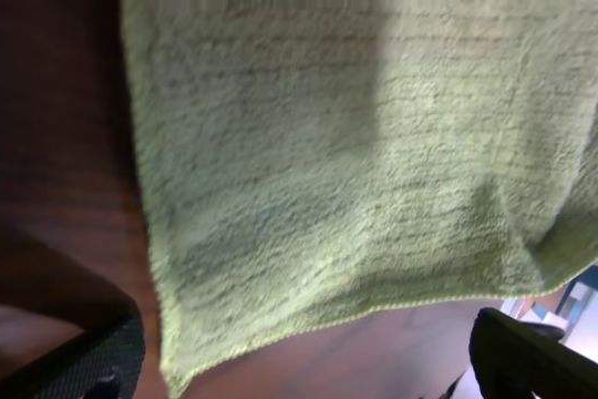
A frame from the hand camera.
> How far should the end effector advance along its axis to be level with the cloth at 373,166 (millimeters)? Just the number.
62
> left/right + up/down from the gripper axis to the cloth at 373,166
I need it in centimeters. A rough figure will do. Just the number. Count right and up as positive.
[+3, +2]
